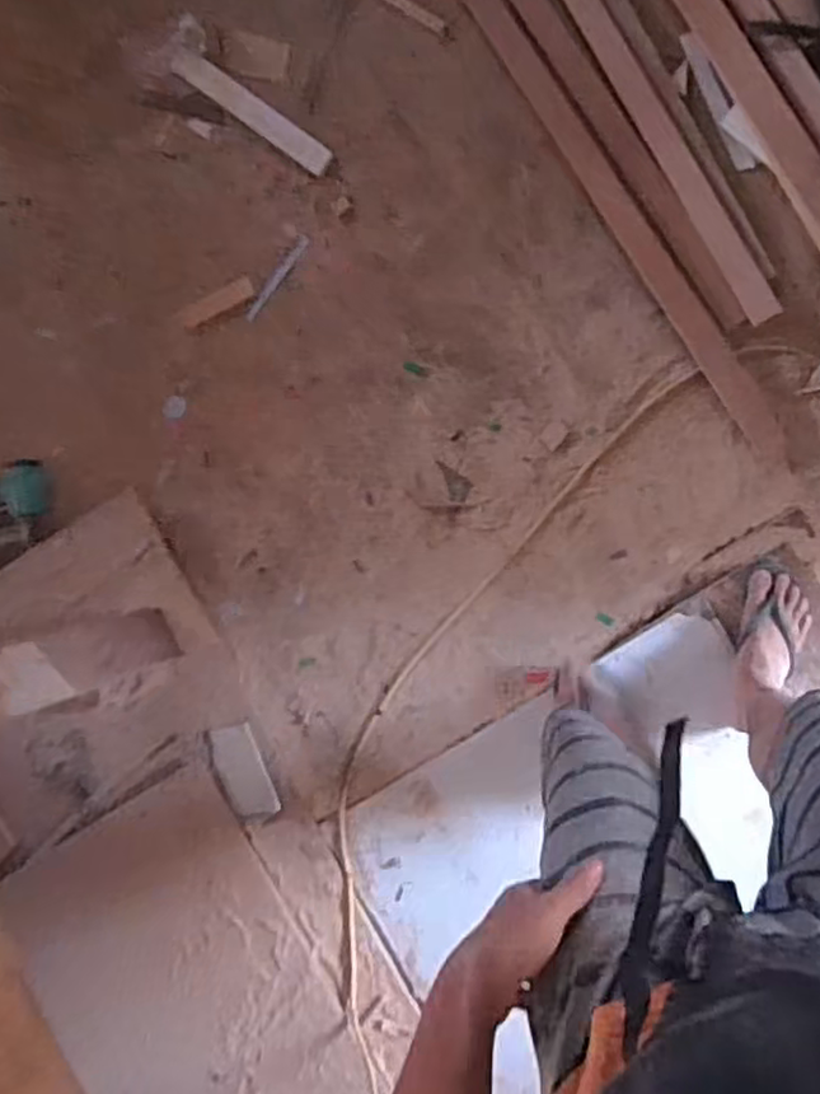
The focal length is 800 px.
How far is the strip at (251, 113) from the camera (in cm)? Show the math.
Opposite edges: (173, 54), (329, 169)
Physical size ≈ 37.0 cm
Apparent size = √((329 − 173)² + (169 − 54)²) = 194 px
Distance = focal length × physical size / apparent size = 800 × 37.0 / 194 = 152.6 cm
